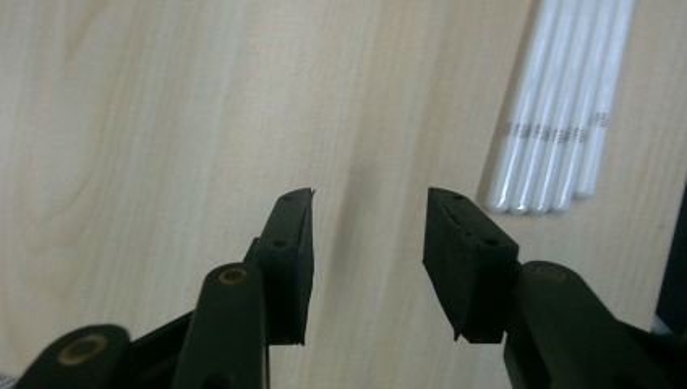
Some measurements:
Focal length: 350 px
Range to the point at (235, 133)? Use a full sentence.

Seen from the camera, the point at (235, 133) lies at a depth of 14.8 cm.

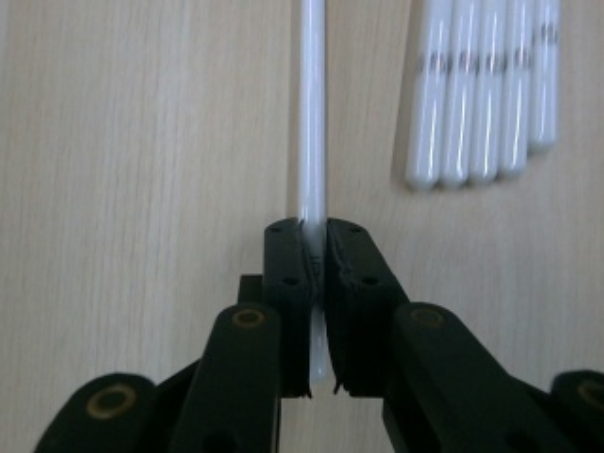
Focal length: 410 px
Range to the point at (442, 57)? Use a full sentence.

Seen from the camera, the point at (442, 57) lies at a depth of 11.4 cm.

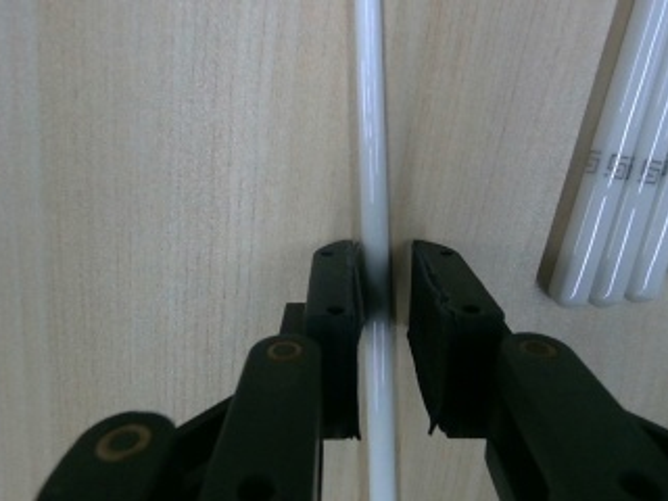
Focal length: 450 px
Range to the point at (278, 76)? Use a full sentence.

Seen from the camera, the point at (278, 76) lies at a depth of 10.1 cm.

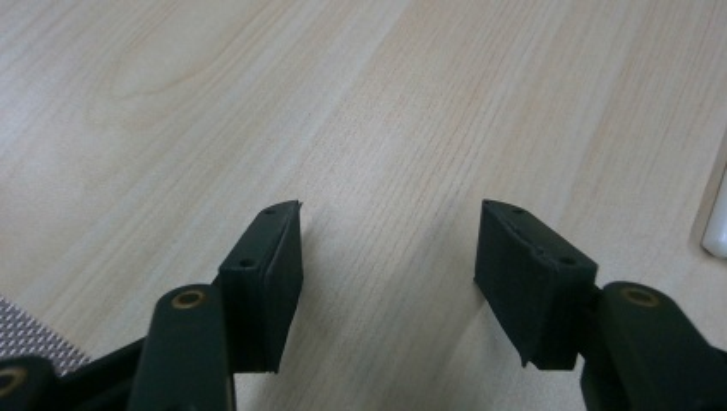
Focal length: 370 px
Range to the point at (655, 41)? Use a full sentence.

Seen from the camera, the point at (655, 41) lies at a depth of 14.4 cm.

